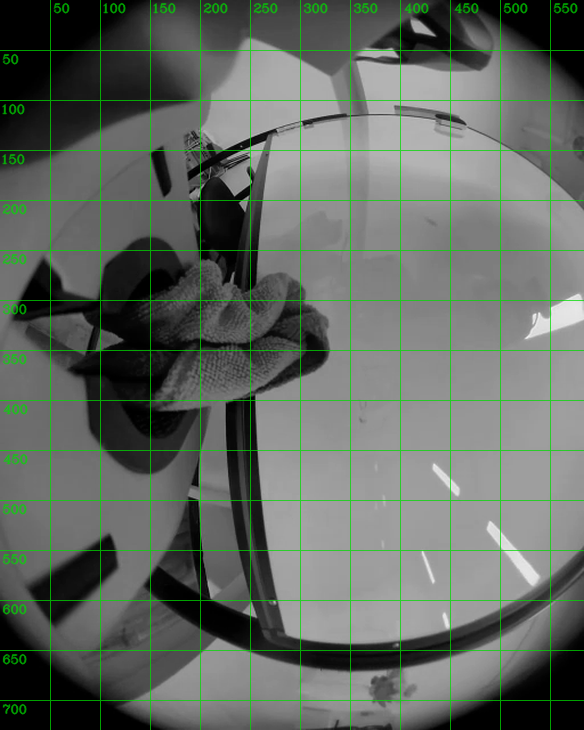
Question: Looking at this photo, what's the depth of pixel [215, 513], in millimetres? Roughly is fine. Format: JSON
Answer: {"result_mm": 598}

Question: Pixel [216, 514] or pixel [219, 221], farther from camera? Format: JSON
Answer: {"result": "pixel [219, 221]"}

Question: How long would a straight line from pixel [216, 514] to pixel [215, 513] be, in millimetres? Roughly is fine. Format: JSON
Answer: {"result_mm": 8}

